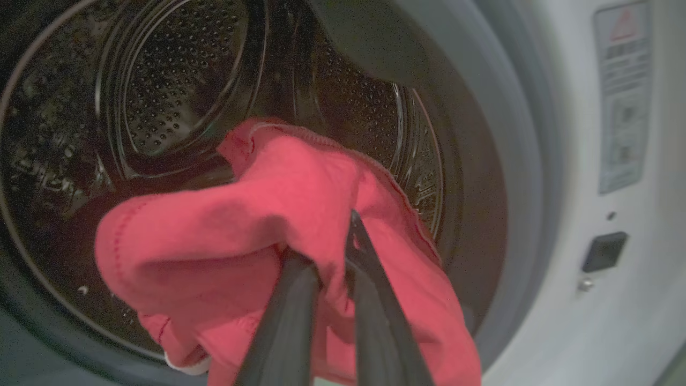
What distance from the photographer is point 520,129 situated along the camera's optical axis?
86 millimetres

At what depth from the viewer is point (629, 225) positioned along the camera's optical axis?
115 mm

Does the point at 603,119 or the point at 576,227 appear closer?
the point at 603,119

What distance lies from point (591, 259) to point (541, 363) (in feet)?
0.255

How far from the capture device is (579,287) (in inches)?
5.04

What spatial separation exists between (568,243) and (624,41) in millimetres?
83

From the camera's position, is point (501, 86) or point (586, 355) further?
point (586, 355)

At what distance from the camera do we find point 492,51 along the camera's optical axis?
75 millimetres

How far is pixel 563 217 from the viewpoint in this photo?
0.110m

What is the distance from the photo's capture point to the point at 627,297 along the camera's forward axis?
13.3 centimetres

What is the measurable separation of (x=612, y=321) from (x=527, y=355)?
5.1cm

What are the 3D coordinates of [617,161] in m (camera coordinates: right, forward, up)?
(0.110, 0.101, 0.009)

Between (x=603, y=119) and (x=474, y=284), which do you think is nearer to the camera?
(x=603, y=119)

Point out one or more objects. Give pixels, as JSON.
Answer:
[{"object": "steel drum", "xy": [177, 96]}]

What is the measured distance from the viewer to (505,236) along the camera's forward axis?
0.111 metres

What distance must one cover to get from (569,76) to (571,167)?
3.5 cm

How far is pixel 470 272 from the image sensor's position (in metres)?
0.135

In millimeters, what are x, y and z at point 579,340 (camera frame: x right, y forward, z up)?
(138, 145, -91)
